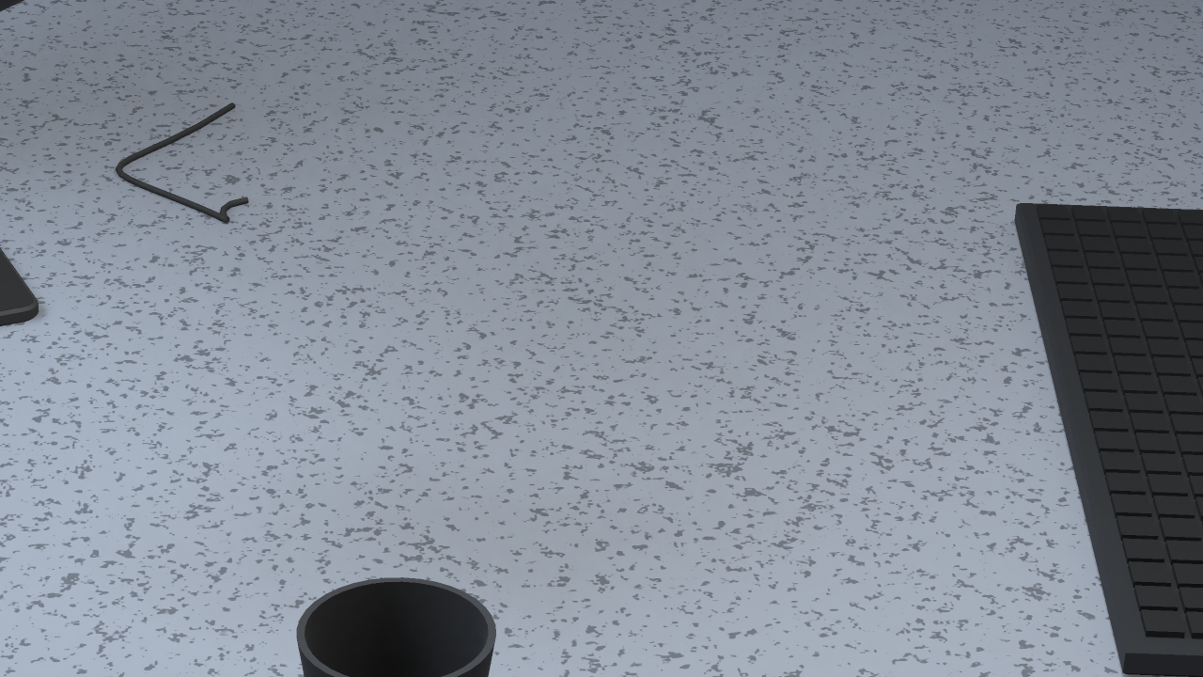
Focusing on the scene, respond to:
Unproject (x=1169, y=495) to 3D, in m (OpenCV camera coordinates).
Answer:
(0.255, 0.071, 1.332)

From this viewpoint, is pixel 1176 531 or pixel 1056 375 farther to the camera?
pixel 1056 375

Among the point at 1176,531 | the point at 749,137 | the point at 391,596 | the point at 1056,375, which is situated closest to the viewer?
the point at 391,596

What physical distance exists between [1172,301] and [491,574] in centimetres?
42.0

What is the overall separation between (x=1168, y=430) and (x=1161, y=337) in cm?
9.5

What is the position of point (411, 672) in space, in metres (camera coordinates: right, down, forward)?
(-0.074, 0.129, 1.150)

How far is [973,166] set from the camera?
5.520ft

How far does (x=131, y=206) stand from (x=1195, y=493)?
0.601 metres

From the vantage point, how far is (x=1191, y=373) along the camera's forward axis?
4.730 ft

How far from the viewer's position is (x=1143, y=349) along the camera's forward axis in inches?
57.32

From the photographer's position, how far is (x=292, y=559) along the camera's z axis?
1292 millimetres

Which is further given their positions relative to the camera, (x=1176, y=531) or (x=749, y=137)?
(x=749, y=137)

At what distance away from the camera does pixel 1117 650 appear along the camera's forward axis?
1246 mm

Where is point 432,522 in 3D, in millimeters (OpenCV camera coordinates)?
(-75, 82, 1324)

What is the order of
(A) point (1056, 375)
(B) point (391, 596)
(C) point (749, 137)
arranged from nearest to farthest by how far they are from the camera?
(B) point (391, 596) → (A) point (1056, 375) → (C) point (749, 137)

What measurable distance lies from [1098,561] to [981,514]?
65 mm

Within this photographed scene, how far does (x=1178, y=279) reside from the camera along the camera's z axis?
152.5 centimetres

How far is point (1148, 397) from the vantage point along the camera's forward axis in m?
1.413

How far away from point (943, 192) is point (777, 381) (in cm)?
24.8

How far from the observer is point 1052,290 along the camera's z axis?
1.517 m

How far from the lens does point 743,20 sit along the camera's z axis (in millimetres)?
1869

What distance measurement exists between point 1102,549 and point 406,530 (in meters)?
0.306
